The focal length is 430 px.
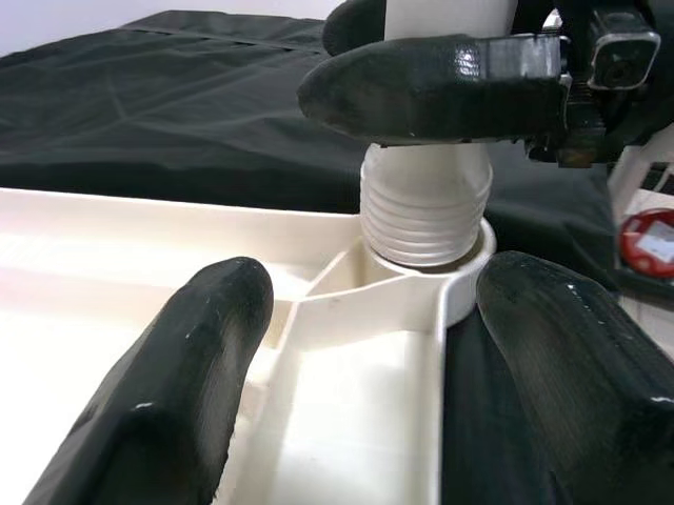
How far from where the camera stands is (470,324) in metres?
0.183

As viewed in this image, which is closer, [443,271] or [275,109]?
[443,271]

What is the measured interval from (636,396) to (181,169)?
0.882ft

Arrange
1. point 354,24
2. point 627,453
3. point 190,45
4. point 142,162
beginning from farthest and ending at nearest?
point 190,45, point 142,162, point 354,24, point 627,453

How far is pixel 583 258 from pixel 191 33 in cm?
52.6

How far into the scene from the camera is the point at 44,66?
436 millimetres

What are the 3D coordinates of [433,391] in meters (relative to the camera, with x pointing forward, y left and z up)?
(0.150, -0.030, -0.049)

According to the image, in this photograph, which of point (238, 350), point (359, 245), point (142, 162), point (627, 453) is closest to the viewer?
point (627, 453)

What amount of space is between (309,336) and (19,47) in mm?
547

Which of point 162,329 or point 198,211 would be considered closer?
point 162,329

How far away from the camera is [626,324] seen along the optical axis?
0.064 m

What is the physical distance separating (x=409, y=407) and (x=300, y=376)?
0.043 metres

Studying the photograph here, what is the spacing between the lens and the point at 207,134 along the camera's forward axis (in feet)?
1.009

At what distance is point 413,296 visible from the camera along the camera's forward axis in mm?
174

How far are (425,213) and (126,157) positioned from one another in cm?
21.9

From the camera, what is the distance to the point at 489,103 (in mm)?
102

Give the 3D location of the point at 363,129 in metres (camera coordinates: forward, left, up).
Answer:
(0.120, -0.005, 0.035)

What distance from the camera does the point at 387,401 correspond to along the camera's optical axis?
0.153 m

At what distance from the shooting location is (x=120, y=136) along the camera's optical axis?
314 mm

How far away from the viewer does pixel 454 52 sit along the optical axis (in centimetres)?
9.9

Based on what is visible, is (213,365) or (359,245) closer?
(213,365)

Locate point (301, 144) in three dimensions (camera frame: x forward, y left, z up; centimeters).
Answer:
(29.7, 3.2, 7.5)
